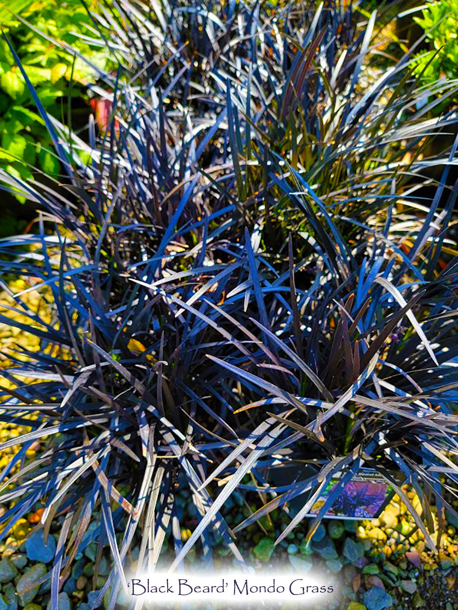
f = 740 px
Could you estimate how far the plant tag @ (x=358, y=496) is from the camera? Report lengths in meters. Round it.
0.61 meters
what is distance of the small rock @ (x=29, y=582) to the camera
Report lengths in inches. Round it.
25 inches
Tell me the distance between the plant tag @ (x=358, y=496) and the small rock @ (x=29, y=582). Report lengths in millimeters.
292 millimeters
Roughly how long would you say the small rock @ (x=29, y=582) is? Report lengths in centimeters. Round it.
4 centimeters
